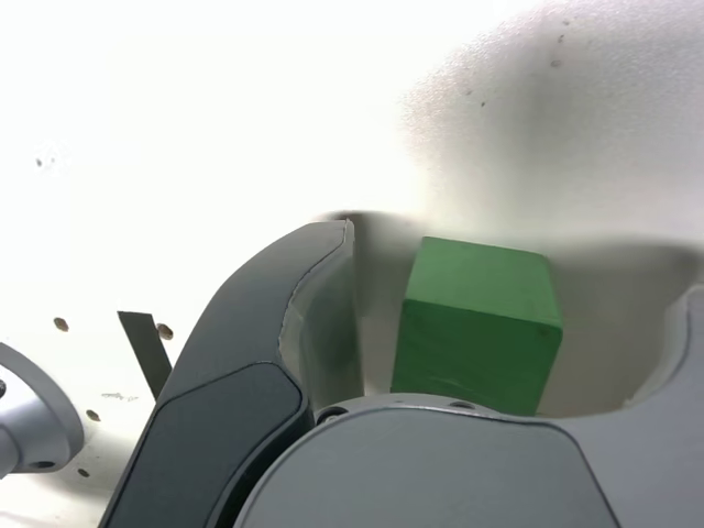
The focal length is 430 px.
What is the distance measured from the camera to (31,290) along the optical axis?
21.2cm

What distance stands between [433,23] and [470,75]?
0.017 meters

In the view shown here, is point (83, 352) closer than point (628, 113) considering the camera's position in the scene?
No

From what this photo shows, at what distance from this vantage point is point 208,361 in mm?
76

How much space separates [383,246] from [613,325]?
80mm

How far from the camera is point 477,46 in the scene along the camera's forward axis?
0.114 meters

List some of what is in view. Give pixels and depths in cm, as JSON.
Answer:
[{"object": "green cube", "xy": [475, 328], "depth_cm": 10.8}, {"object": "narrow black strip", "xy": [144, 348], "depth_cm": 20.9}]

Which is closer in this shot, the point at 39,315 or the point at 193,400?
the point at 193,400

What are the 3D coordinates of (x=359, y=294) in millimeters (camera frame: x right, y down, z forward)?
(4, 11, 161)

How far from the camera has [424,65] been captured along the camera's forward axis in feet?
0.392

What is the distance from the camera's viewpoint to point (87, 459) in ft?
0.910

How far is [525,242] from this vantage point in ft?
0.443

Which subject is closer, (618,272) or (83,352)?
(618,272)

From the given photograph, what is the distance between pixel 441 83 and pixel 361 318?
0.088m

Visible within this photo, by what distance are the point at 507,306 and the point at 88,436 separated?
27.1 cm

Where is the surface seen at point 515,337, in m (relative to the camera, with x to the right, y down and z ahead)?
(0.041, 0.018, 0.106)

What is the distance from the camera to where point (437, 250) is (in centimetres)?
13.4

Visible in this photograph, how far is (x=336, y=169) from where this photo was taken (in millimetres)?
141
